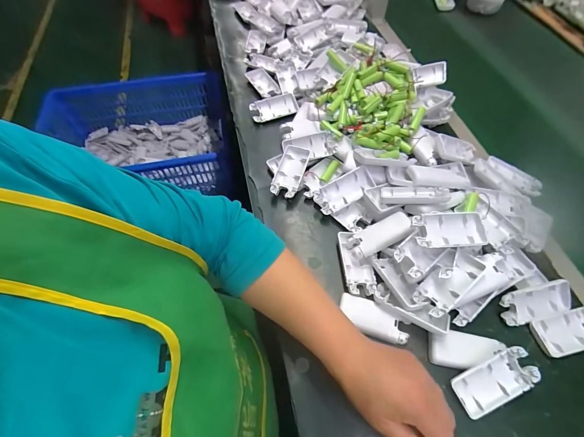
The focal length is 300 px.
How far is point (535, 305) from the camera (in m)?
0.395
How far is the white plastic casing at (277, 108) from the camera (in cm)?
61.2
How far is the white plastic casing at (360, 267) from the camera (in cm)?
43.1
